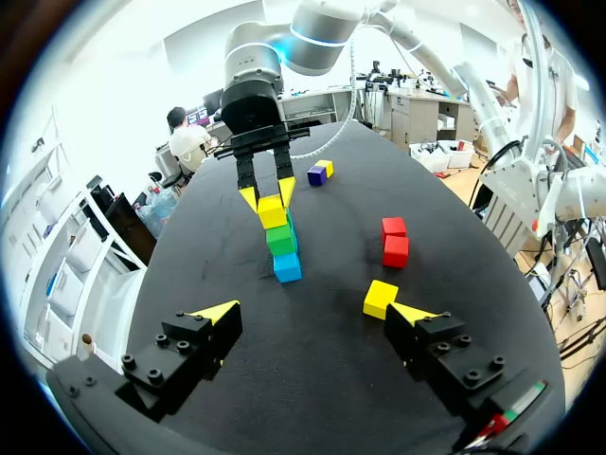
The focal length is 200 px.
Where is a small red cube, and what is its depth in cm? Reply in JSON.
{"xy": [396, 245], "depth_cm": 23.9}
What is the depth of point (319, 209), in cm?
36.4
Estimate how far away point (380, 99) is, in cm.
206.5
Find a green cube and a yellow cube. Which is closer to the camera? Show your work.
Green cube: pixel (278, 237), depth ≈ 24.1 cm
Yellow cube: pixel (382, 294), depth ≈ 19.7 cm
Depths: 19.7 < 24.1
Closer: yellow cube
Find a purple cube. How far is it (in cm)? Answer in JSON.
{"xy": [316, 174], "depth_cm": 40.2}
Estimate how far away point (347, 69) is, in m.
2.13
